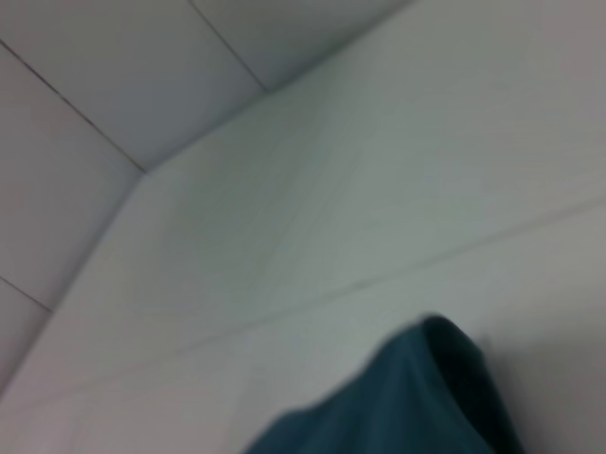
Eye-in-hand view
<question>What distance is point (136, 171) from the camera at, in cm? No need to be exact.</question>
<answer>Depth: 126 cm.</answer>
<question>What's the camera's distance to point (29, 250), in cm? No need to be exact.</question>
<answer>105 cm, roughly.</answer>
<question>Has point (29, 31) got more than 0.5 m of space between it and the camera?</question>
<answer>Yes.</answer>
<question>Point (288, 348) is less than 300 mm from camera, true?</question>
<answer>No.</answer>
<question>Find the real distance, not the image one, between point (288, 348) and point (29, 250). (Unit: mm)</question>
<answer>That's roughly 745 mm.</answer>
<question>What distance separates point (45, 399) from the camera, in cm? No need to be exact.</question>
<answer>Looks like 78 cm.</answer>
